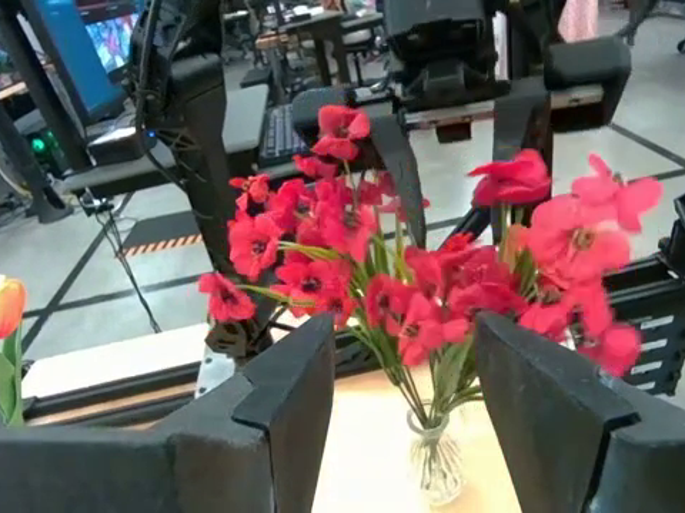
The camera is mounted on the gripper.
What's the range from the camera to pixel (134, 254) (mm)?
~2968 mm.
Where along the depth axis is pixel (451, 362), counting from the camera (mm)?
~302 mm.
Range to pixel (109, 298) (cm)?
~260 cm.
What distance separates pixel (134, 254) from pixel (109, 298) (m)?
~0.44 m.
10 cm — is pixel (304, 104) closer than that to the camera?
No.
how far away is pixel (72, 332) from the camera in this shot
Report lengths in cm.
~238 cm.
